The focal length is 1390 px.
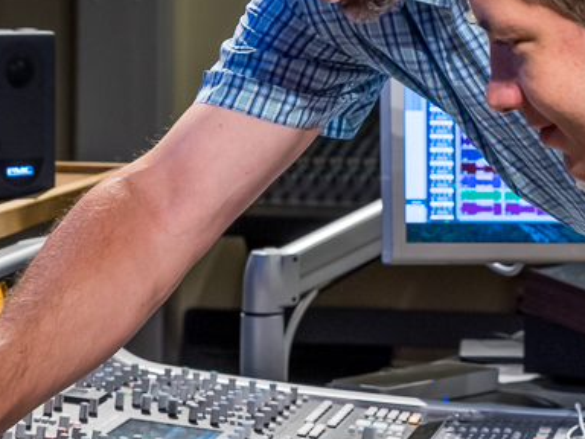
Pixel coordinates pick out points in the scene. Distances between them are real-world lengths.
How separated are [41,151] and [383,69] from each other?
53 centimetres

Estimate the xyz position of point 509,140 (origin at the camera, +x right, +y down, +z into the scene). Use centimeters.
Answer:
(23, -8, 147)

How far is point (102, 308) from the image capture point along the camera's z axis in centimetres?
146

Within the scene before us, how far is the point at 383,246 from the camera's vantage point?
213cm

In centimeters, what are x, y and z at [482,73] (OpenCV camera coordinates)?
(20, -15, 142)

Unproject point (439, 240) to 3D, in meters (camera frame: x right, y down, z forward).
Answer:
(0.22, 0.03, 2.10)

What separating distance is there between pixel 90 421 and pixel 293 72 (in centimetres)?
44

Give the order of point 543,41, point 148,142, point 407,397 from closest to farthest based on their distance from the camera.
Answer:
point 543,41 → point 407,397 → point 148,142

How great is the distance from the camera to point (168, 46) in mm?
3255

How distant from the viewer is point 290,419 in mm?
1534

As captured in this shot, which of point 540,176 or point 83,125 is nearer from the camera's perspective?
point 540,176

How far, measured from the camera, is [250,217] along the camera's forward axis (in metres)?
3.17

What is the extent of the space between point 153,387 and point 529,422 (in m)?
0.42

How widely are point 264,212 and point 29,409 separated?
6.05 feet

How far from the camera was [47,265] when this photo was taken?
1485 millimetres

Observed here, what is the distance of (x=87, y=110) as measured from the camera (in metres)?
3.25

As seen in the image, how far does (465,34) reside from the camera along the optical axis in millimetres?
1379

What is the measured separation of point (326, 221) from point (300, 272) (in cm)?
136

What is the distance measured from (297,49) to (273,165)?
14cm

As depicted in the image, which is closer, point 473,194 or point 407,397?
point 407,397

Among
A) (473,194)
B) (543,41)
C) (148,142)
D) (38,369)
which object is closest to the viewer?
(543,41)

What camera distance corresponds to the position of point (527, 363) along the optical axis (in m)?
1.96

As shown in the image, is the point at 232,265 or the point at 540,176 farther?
the point at 232,265
